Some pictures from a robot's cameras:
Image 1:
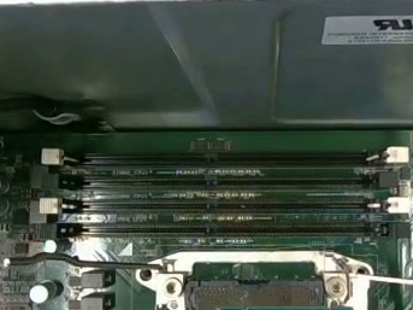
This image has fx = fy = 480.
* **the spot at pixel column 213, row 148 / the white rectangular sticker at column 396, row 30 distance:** 4.7 inches.
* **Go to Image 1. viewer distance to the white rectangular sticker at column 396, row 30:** 4.0 inches.
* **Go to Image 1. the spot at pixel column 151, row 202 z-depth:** 8.4 inches.
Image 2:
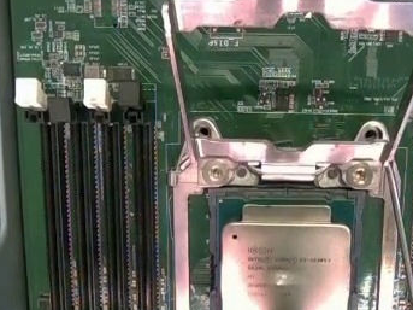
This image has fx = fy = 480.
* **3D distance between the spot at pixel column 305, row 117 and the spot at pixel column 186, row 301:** 2.9 inches.
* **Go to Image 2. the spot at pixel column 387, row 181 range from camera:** 5.9 inches.
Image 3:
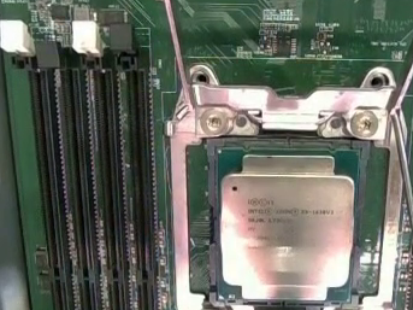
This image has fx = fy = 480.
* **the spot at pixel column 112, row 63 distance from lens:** 5.9 inches.
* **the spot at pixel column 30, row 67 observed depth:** 6.0 inches.
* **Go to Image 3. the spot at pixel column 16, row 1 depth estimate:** 6.0 inches.
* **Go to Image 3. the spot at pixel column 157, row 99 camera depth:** 6.1 inches.
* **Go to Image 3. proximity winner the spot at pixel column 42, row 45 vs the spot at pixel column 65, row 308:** The spot at pixel column 42, row 45.
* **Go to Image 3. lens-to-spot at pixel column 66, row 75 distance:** 6.0 inches.
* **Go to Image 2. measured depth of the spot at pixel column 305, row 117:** 6.0 inches.
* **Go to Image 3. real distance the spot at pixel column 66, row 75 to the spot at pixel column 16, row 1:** 1.0 inches.
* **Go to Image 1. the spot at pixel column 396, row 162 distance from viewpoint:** 7.4 inches.
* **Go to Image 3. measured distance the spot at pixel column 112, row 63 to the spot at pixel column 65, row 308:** 3.4 inches.
